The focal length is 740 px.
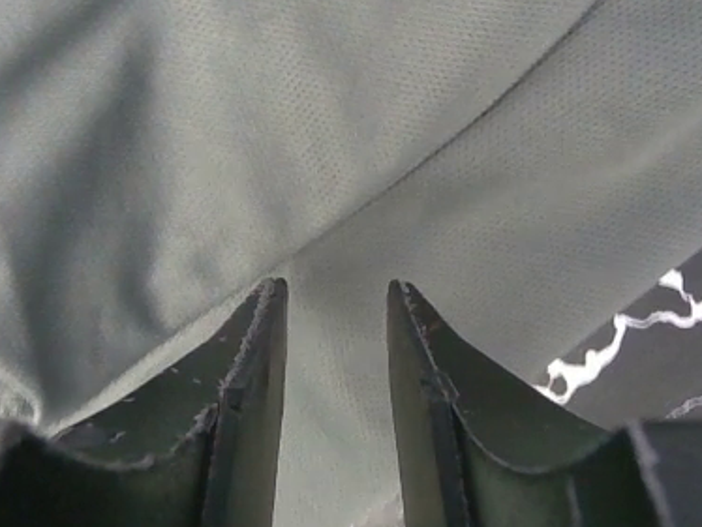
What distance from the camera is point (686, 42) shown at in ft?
0.485

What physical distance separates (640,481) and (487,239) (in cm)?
13.0

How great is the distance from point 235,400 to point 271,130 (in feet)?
0.275

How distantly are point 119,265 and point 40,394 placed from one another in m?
0.036

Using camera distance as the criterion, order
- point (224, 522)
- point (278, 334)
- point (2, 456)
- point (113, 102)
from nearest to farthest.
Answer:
point (2, 456), point (224, 522), point (278, 334), point (113, 102)

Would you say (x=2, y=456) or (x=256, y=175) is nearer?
(x=2, y=456)

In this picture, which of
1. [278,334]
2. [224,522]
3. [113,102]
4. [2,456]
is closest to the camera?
[2,456]

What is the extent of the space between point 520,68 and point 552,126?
0.014m

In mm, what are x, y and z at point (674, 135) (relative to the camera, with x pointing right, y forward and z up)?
(68, 153, 27)

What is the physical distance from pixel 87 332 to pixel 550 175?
11.3 cm

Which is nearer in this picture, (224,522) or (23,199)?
(224,522)

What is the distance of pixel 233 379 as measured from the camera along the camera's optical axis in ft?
0.312

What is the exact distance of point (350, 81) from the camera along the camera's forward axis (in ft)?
0.507

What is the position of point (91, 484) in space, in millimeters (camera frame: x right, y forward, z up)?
(-15, 43, -13)

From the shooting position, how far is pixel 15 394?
0.576ft

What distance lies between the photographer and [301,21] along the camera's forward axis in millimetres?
151

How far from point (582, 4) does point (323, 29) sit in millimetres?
54

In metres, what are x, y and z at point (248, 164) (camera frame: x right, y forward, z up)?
(-0.023, 0.162, 0.022)

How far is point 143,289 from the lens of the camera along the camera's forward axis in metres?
0.174

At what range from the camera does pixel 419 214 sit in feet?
0.534

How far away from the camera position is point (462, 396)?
0.291 feet

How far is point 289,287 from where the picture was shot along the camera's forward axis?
0.174 metres
